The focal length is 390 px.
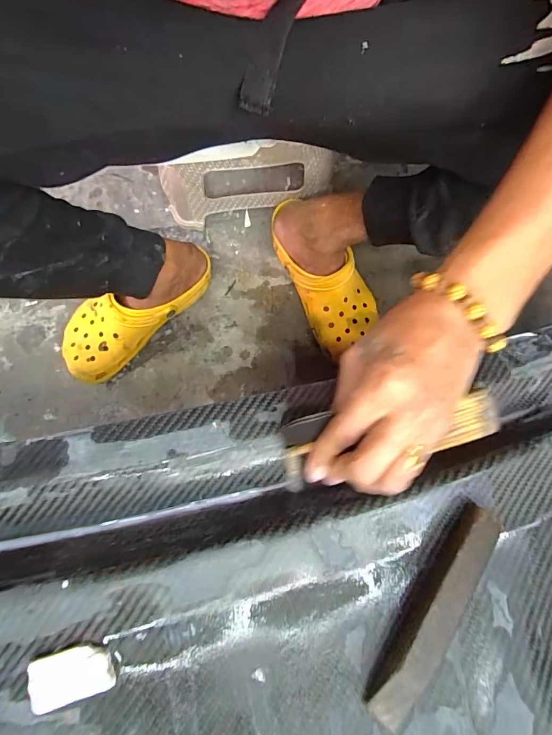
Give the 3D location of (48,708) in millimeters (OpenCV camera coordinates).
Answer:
(-134, 201, 229)

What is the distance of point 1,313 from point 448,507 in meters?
0.678

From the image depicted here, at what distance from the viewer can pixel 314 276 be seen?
563mm

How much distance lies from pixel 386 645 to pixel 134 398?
0.469 metres

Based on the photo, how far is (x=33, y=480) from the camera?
0.273 meters

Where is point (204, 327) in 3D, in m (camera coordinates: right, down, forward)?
(-0.114, -0.063, 0.622)

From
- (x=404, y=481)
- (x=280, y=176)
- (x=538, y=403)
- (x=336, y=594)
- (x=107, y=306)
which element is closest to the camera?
(x=404, y=481)

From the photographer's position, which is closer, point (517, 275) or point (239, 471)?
point (517, 275)

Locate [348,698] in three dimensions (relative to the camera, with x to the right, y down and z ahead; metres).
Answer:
(0.044, 0.202, 0.238)

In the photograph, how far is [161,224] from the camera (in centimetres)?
65.8

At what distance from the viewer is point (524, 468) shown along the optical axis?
27.9 cm

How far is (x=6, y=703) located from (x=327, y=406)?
0.272m

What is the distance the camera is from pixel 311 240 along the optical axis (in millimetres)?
533

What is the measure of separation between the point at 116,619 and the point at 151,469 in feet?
0.305

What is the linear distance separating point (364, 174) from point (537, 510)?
614 mm

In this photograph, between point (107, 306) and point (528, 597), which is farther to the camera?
point (107, 306)

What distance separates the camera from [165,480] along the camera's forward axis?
0.924ft

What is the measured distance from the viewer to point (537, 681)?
0.806 ft

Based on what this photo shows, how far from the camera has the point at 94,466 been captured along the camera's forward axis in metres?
0.277

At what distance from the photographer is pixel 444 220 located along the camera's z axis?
15.70 inches

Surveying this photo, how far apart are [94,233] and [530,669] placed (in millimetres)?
496

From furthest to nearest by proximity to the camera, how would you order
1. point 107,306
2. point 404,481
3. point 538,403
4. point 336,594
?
point 107,306 → point 538,403 → point 336,594 → point 404,481

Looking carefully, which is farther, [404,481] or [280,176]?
[280,176]
